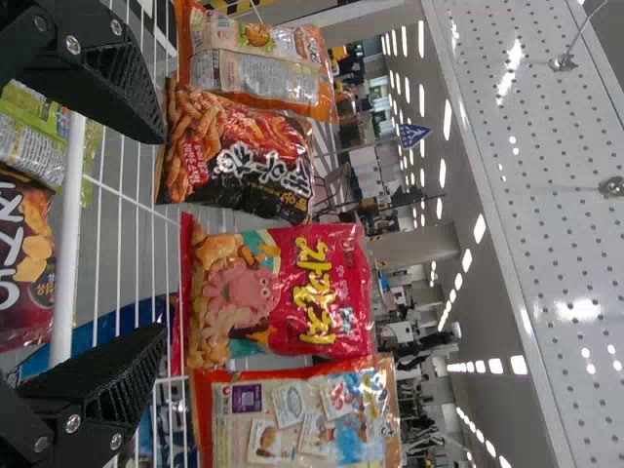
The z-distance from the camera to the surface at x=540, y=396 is 15 inches.
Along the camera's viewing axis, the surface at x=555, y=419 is 15 inches out.
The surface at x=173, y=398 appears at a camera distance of 15 inches.
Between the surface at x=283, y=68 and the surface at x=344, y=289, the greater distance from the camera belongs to the surface at x=283, y=68.
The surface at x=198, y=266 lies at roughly 16 inches from the camera.
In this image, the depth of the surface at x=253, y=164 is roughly 18 inches.
